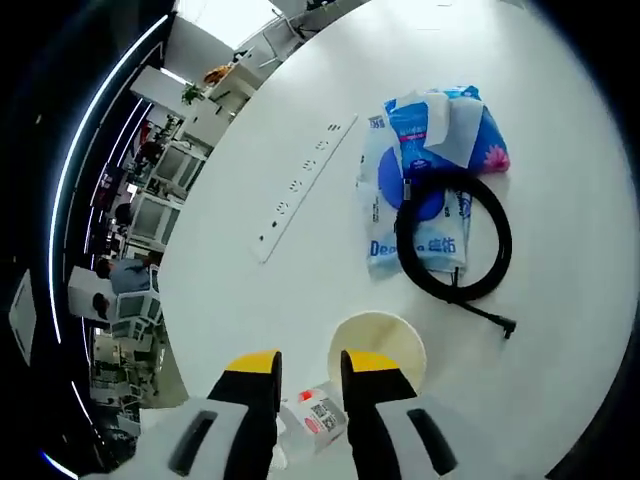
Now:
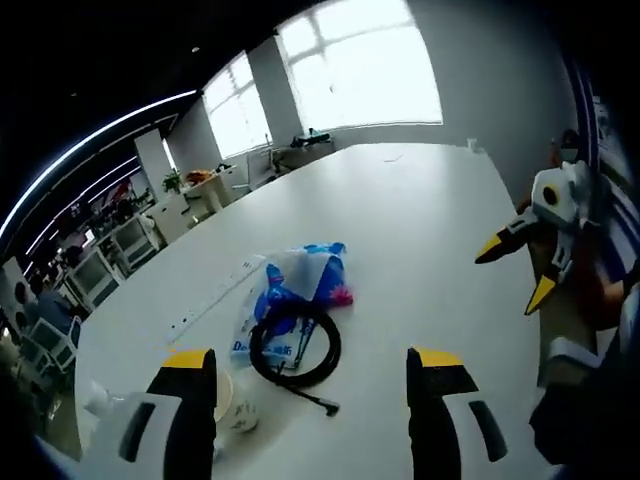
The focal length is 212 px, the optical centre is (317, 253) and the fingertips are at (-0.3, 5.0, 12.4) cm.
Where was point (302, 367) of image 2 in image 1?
[472, 270]
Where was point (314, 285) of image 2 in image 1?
[469, 146]
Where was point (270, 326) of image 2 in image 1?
[414, 209]
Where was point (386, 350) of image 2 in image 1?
[561, 233]
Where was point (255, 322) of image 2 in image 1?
[389, 205]
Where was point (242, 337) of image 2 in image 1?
[378, 233]
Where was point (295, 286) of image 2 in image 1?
[443, 148]
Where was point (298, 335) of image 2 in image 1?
[458, 220]
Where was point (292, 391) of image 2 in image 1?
[464, 307]
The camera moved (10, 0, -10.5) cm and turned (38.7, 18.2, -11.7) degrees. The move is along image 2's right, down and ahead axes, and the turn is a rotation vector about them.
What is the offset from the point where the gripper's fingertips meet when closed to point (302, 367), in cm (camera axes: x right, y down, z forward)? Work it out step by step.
In image 1: (472, 270)
Lens distortion: too large to triangulate
Estimated depth ≈ 25.2 cm
Right of the camera ≈ -2.0 cm
Down from the camera ≈ 15.2 cm
Offset = (right, down, depth) − fingertips = (-2.0, 15.2, 25.2) − (-0.3, 5.0, 12.4) = (-1.7, 10.2, 12.8) cm
Would closing now pinch that exact spot? no
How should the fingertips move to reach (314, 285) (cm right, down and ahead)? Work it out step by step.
In image 1: (469, 146)
Lens distortion: too large to triangulate
Estimated depth ≈ 31.3 cm
Right of the camera = (x − centre x) × depth ÷ focal length = (314 − 317) × 31.3 ÷ 212 = -0.4 cm
Down from the camera = (y − centre y) × depth ÷ focal length = (285 − 253) × 31.3 ÷ 212 = 4.7 cm
Offset = (right, down, depth) − fingertips = (-0.4, 4.7, 31.3) − (-0.3, 5.0, 12.4) = (-0.1, -0.3, 18.9) cm
Would closing now pinch that exact spot? no
